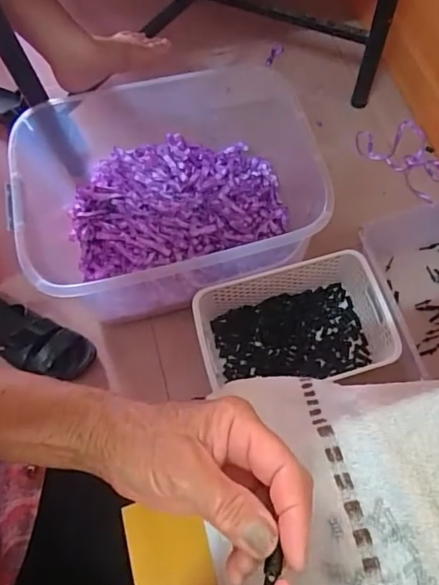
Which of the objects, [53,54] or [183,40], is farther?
[183,40]

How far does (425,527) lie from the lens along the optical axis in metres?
0.32

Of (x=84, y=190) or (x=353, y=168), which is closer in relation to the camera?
(x=84, y=190)

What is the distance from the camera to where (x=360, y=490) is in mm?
339

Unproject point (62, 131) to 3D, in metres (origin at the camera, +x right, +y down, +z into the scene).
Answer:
(-0.277, -0.297, 0.886)

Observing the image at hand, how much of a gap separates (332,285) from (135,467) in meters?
0.69

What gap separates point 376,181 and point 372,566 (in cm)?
81.0

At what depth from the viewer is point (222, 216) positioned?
34.95 inches

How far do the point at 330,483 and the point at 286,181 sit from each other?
746 millimetres

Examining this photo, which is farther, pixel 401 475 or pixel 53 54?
pixel 53 54

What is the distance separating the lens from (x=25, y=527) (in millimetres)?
392

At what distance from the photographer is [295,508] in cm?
25.4

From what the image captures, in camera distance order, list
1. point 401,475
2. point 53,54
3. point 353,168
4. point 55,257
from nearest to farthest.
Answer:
point 401,475 < point 53,54 < point 55,257 < point 353,168

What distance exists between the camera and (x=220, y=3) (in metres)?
0.94

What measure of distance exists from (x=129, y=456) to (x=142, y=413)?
0.02 meters

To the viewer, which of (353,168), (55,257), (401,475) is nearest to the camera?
(401,475)

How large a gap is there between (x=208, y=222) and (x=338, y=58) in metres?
0.56

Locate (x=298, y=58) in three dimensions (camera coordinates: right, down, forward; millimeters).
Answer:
(191, -558, 1075)

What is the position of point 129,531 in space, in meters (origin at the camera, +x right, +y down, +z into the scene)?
(-0.056, 0.156, 0.345)

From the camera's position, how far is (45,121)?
83.3 cm

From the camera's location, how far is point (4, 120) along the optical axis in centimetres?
105.7

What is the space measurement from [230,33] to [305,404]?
35.54 inches

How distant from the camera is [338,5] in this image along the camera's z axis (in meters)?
1.19
